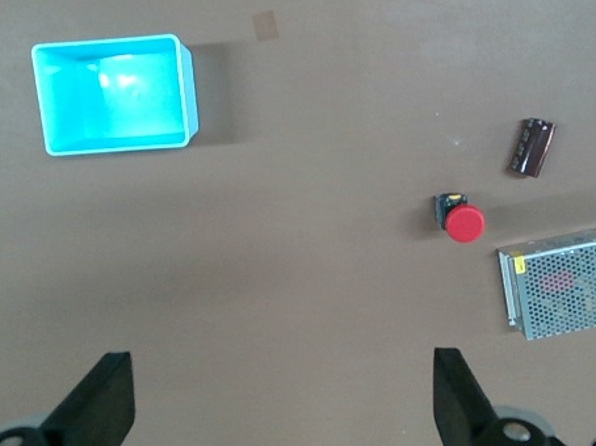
fingertip plane to the red button ... 341 millimetres
L/R of the red button w.r.t. gripper ... right
